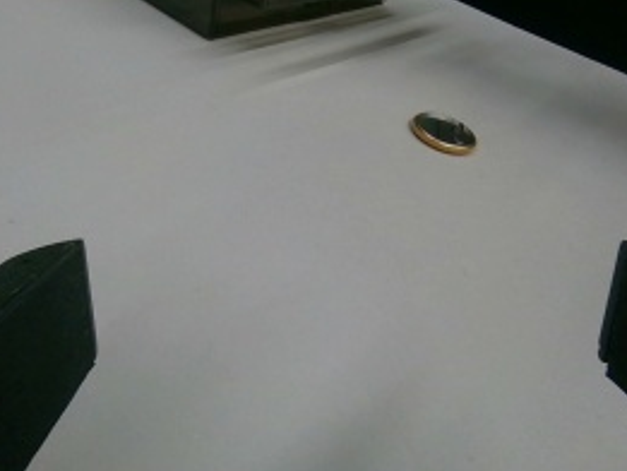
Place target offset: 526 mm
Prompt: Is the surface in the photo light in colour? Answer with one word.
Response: Yes

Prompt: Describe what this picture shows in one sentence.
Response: A small round shiny object with a gold-coloured rim lies on a pale surface, with dark gripper fingers at the left and right edges and part of a dark object at the top.

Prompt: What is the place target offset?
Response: 526 mm

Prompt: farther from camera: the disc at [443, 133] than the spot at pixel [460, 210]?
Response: yes

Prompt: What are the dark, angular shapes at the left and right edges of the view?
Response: They are the fingers of the gripper.

